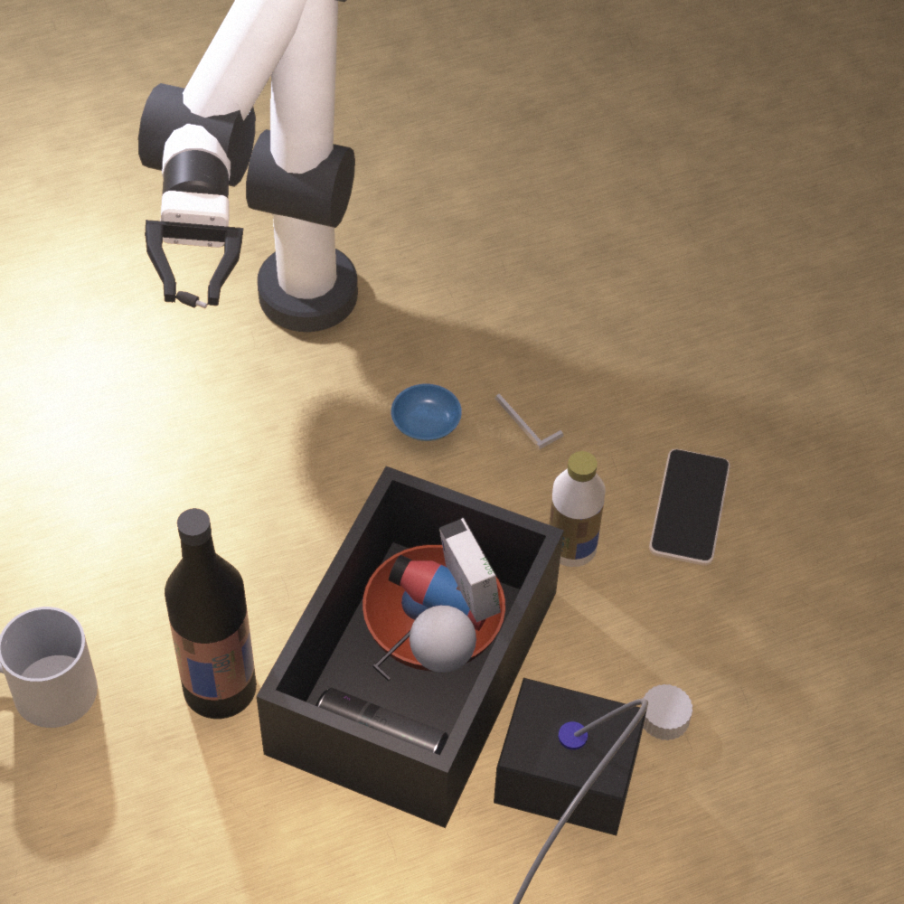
Looking through the camera, the hex key near 525,427 is about seven feet away.
The picture puts the bottle near 578,509 at a depth of six feet.
The estimated depth of the bowl near 426,412 from the camera is seven feet.
In camera coordinates, point 616,312 has a depth of seven feet.
As the crow flies, the bottle near 578,509 to the bowl near 426,412 is one foot.
Point 469,455 lies at roughly seven feet from the camera.
Along the camera's viewing axis, point 626,379 is seven feet out.
